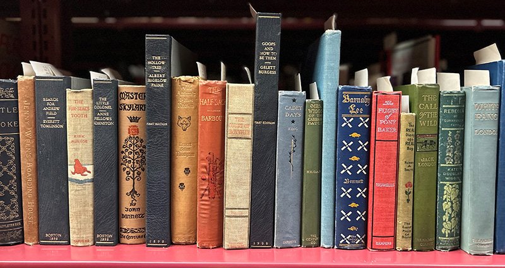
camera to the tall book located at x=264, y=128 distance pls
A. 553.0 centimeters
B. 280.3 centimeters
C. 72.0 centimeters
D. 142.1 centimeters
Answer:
C
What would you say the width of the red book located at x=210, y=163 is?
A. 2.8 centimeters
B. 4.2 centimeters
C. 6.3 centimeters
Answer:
A
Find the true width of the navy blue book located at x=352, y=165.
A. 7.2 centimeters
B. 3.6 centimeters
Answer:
B
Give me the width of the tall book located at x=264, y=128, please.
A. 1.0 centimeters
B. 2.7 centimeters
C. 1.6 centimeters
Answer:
B
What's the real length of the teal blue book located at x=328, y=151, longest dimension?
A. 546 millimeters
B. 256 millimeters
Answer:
B
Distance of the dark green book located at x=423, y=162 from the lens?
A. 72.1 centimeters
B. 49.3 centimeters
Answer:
A
